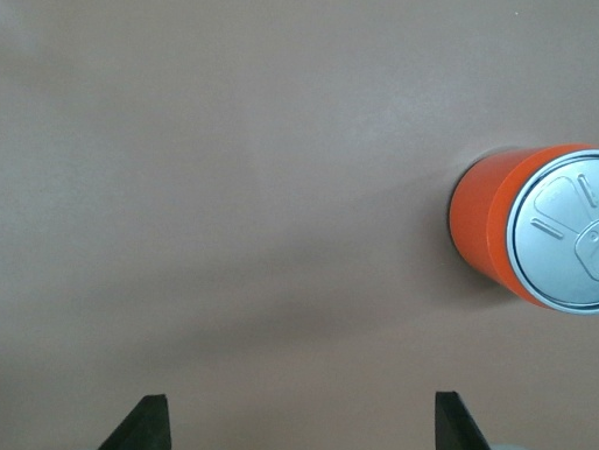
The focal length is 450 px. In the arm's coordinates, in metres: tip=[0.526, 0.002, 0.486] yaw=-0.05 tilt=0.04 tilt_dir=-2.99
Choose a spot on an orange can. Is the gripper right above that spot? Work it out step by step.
Orange can: at (563, 227)
Spot straight below the gripper: (336, 233)
Error right in the image: about 0.232 m
Error up in the image: about 0.028 m
Image right, in the arm's axes = (cos(yaw), sin(yaw)) = (cos(-0.05), sin(-0.05)) = (0.999, -0.050)
Image up, in the arm's axes = (-sin(yaw), cos(yaw)) = (0.050, 0.999)
Move = error right * image right + error up * image up = 0.232 * (0.999, -0.050) + 0.028 * (0.050, 0.999) = (0.233, 0.016) m
Goal = tip + move = (0.526, 0.002) + (0.233, 0.016) = (0.759, 0.018) m
Length of the move = sqrt(0.233^2 + 0.016^2) = 0.234 m
Lined up (within 0.02 m)? 0.234 >= 0.02, so no
